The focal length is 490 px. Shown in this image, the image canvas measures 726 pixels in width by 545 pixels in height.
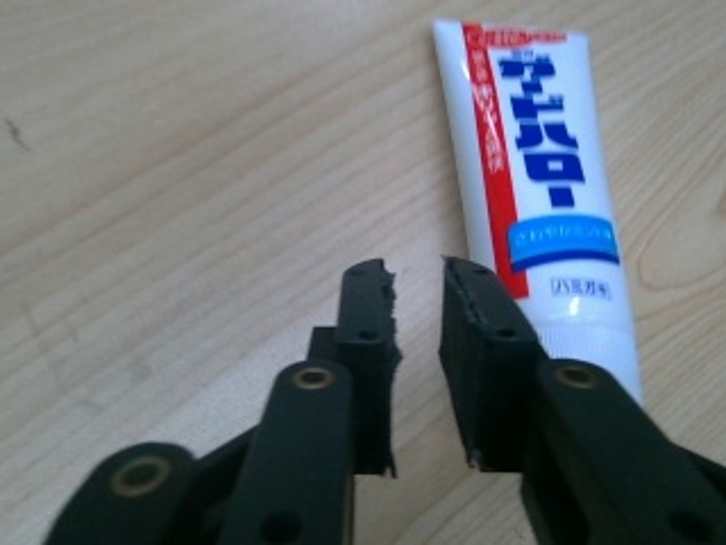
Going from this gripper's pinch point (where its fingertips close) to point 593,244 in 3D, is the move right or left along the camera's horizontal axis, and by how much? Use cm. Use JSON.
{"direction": "right", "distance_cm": 5.0}

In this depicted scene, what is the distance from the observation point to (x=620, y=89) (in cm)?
18.7

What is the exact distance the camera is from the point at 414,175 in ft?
0.564

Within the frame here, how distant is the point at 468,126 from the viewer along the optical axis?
0.154 m

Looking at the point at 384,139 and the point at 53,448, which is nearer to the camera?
the point at 53,448

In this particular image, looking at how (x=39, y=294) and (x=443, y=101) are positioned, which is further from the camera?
(x=443, y=101)

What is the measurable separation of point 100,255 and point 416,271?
102mm

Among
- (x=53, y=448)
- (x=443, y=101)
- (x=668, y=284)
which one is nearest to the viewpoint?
(x=53, y=448)

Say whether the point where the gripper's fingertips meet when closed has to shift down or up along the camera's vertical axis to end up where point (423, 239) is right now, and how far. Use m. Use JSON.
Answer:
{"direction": "up", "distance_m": 0.018}

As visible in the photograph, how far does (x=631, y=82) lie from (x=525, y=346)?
16.1 cm

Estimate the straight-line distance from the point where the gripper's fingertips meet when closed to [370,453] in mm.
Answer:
41

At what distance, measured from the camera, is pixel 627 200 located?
0.171 metres

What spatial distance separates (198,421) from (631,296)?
140 millimetres

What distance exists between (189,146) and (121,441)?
99 millimetres

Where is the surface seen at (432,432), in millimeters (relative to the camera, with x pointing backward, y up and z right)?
(-143, -46, 20)

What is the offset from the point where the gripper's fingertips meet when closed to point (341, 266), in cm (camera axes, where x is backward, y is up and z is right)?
(-4.6, 0.9, -1.7)

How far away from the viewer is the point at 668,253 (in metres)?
0.164

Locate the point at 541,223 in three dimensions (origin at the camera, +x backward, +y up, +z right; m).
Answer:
(-0.130, 0.013, 0.047)

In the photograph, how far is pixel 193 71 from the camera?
7.27 inches

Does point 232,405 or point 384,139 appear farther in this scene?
point 384,139

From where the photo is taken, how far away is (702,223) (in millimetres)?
168

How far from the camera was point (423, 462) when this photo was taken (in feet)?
0.458

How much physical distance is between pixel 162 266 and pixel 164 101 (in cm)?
6.5

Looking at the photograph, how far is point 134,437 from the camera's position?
14.0cm

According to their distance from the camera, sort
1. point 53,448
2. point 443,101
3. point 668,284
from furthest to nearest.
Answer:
point 443,101, point 668,284, point 53,448

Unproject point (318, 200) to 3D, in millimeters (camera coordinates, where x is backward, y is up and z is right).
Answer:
(-167, 24, -15)

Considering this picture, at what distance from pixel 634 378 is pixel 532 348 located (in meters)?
0.068
